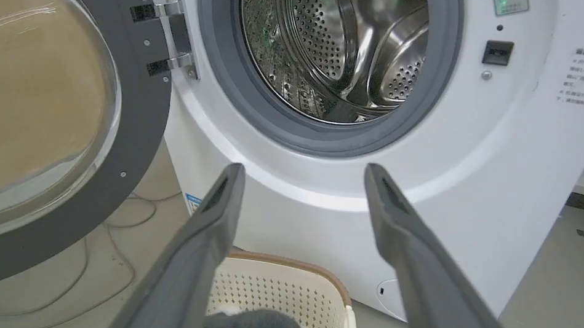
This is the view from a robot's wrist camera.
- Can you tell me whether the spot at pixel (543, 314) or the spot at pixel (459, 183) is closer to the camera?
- The spot at pixel (459, 183).
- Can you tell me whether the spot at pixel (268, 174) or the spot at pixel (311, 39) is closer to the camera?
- The spot at pixel (268, 174).
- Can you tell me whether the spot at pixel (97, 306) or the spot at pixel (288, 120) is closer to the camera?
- The spot at pixel (288, 120).
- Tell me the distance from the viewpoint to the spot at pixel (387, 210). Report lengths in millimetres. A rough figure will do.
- 88 mm.
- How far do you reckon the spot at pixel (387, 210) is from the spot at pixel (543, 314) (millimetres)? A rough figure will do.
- 678 mm.
